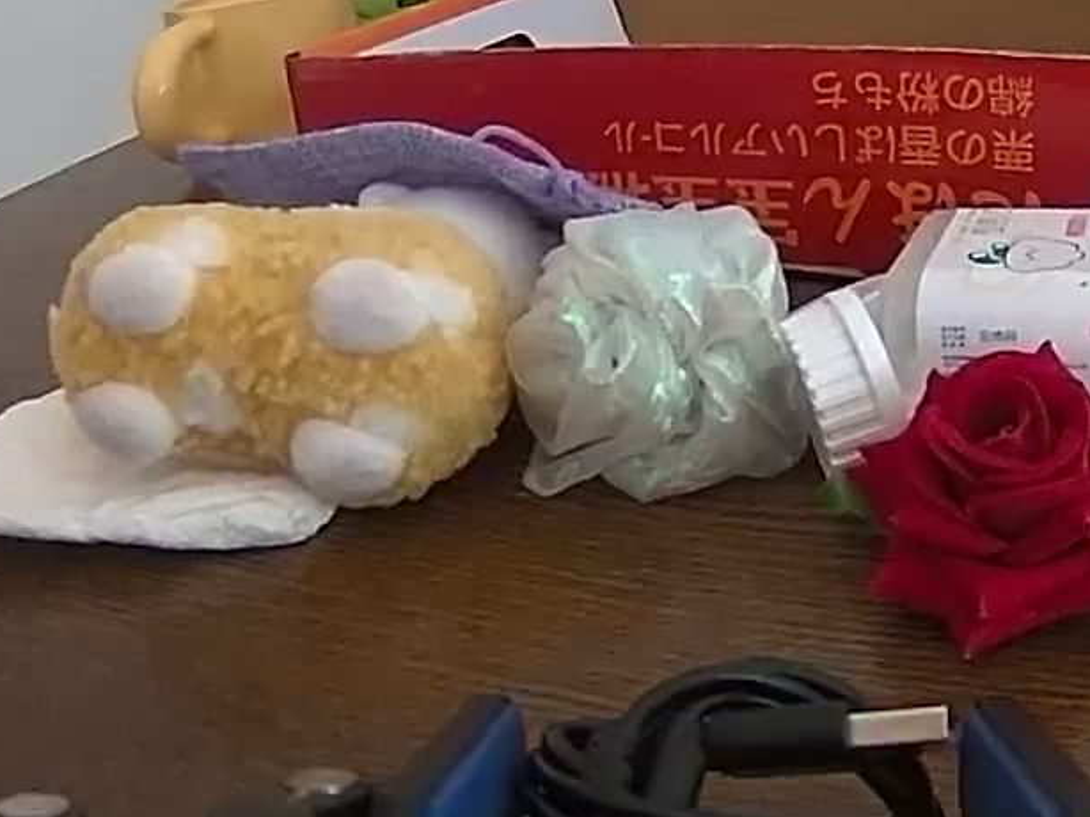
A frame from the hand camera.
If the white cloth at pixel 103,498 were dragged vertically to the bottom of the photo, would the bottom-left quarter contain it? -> yes
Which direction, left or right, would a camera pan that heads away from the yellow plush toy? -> right
